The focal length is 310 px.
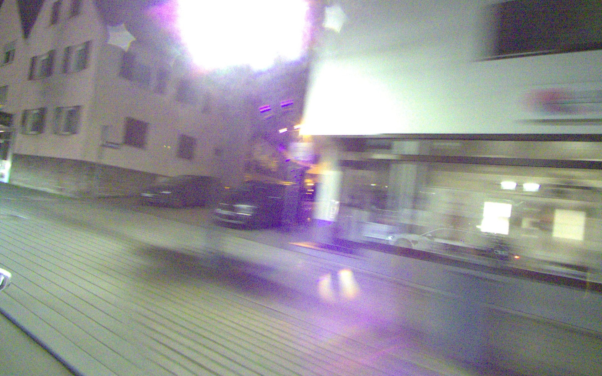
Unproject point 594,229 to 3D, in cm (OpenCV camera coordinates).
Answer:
(824, 91, 872)

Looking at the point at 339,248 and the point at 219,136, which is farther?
the point at 219,136

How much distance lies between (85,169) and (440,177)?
14356 mm

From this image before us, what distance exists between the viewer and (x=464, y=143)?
6.32 metres

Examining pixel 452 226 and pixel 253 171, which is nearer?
pixel 452 226

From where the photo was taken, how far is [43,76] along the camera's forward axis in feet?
55.7

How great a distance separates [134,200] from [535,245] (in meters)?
15.0

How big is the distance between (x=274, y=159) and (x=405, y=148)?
23.3 meters

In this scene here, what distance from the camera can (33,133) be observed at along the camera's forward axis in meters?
16.7

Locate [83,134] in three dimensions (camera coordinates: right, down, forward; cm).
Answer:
(-958, -262, 1353)

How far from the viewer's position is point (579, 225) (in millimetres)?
5257

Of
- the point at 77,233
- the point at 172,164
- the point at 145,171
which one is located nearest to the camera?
the point at 77,233

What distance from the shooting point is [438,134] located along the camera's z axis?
20.7ft

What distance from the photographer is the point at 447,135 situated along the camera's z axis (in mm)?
6183

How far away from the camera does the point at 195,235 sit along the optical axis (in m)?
8.43

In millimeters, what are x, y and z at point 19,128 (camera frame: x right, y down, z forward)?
(-15656, -3640, 17133)

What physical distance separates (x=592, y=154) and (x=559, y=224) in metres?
1.62

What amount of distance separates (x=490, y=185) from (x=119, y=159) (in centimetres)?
1583

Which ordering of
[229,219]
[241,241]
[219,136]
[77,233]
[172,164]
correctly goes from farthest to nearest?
[219,136]
[172,164]
[229,219]
[241,241]
[77,233]

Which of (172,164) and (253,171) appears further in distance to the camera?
(253,171)

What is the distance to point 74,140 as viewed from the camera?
45.6 ft

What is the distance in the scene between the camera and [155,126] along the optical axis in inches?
632

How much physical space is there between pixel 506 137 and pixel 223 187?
17.1 ft
